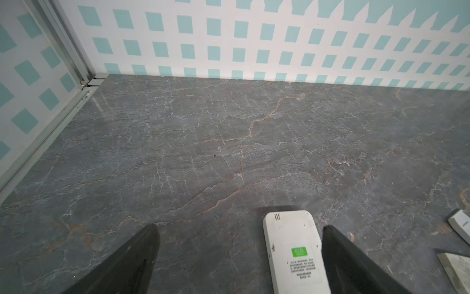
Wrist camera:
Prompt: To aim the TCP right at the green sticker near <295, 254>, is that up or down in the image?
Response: Move down in the image.

